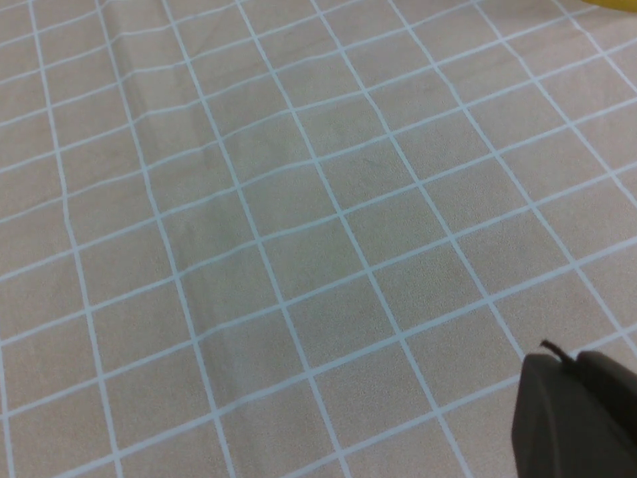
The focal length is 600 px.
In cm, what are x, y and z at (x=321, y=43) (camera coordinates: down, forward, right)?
(-13.3, 41.4, 0.2)

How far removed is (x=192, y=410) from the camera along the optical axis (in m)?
0.292

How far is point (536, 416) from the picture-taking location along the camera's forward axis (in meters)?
0.102

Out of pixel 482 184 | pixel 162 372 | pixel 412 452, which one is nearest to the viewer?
pixel 412 452

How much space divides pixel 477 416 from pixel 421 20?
10.60 inches

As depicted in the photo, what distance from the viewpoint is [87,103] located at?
1.351ft

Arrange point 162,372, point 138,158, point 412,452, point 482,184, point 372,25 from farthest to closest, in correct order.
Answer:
point 372,25 → point 138,158 → point 482,184 → point 162,372 → point 412,452

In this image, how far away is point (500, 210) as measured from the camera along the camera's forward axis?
329 millimetres

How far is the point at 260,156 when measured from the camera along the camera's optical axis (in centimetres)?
36.8

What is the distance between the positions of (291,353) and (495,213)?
0.134m

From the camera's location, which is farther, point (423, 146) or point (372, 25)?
point (372, 25)

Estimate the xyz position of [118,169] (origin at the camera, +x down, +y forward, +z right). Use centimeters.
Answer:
(-4.3, 37.7, -12.3)

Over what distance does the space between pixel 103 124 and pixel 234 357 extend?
19.2 cm

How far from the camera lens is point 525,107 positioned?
0.363 metres

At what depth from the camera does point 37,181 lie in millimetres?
380

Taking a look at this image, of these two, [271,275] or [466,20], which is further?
[466,20]

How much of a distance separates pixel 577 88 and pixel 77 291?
12.41 inches

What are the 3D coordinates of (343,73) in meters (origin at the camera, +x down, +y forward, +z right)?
(-0.108, 0.397, 0.016)

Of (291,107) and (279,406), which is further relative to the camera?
(291,107)

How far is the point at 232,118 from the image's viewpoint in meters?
0.387

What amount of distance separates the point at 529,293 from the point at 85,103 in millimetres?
309

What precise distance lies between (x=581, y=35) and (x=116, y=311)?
12.98 inches

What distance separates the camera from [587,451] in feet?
0.278
